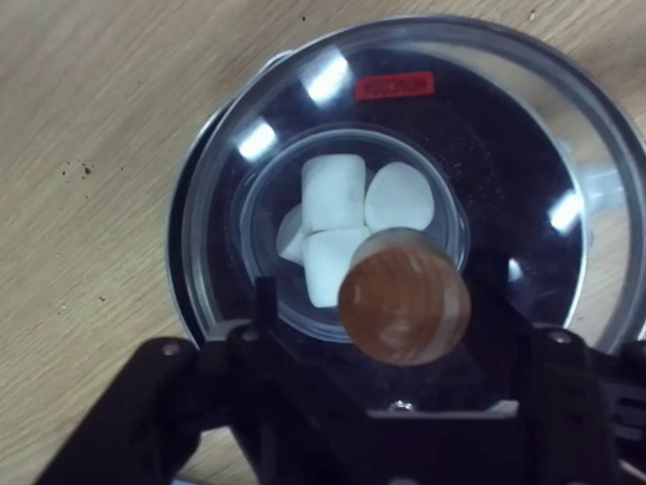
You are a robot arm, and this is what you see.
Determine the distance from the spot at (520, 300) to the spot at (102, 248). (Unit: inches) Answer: 9.1 inches
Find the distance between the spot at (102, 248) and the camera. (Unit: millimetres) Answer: 289 millimetres
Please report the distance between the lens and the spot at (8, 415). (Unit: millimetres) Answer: 322 millimetres
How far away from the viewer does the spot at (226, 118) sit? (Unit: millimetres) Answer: 187 millimetres
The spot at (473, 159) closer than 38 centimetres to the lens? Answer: yes
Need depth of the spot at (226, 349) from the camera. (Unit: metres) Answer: 0.117 metres
